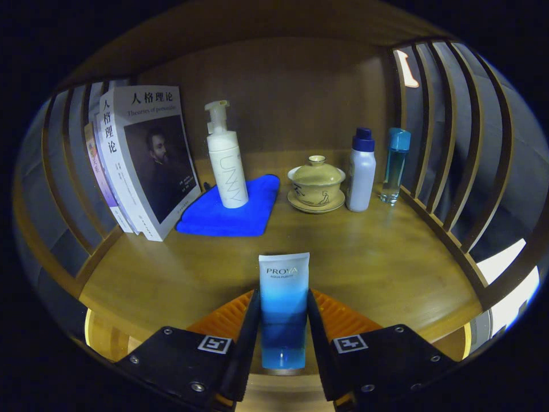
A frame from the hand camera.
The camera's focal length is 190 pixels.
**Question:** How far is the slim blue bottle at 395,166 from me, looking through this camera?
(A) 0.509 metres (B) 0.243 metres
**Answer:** B

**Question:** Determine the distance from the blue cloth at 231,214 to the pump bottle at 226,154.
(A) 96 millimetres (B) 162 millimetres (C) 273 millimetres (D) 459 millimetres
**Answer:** A

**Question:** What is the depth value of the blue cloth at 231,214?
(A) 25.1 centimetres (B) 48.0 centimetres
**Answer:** A

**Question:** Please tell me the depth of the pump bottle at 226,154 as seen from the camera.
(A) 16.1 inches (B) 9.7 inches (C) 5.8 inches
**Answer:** B

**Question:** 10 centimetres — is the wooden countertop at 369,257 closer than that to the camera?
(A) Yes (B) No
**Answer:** B

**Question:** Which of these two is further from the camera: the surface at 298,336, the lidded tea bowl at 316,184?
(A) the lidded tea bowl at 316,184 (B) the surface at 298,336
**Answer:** A

